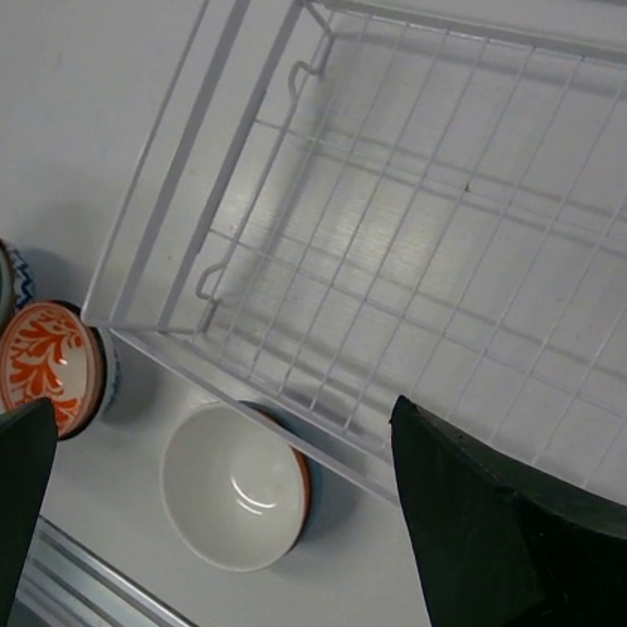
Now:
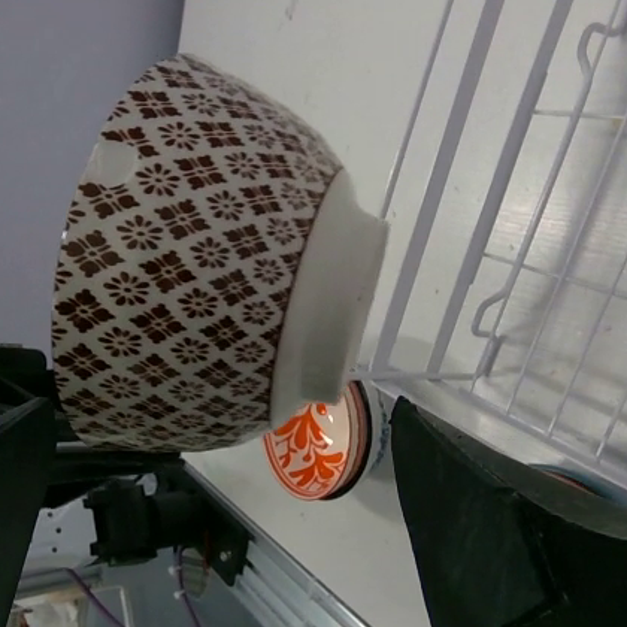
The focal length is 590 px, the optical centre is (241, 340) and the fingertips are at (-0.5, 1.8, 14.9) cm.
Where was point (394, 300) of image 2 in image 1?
[137, 260]
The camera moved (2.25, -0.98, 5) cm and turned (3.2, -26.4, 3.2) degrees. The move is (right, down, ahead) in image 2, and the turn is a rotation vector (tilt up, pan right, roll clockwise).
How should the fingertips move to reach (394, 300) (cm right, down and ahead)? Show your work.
In image 1: (137, 260)
Lens distortion: small, but there's too little parallax to triangulate reliably
Estimated depth ≈ 34.0 cm
Right of the camera = (x - centre x) * depth / focal length = (394 - 241) * 34.0 / 590 = 8.8 cm
Down from the camera = (y - centre y) * depth / focal length = (300 - 340) * 34.0 / 590 = -2.3 cm
From the fingertips = (right, down, depth) - fingertips = (8.8, -2.3, 34.0) - (-0.5, 1.8, 14.9) = (9.3, -4.1, 19.1) cm
Is that point where the fingertips would close? no
